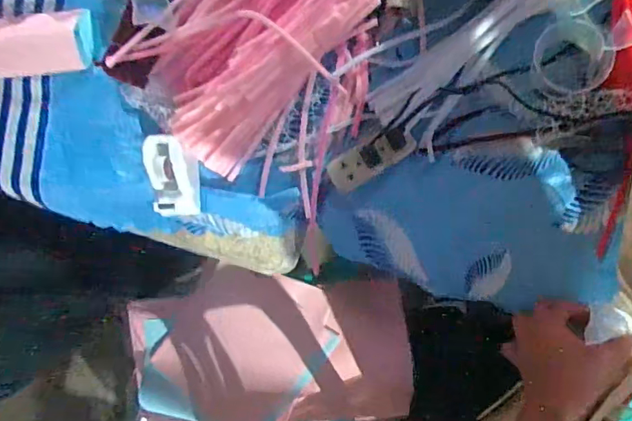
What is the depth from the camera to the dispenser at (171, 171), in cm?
64.3
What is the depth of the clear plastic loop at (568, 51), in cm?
57.1
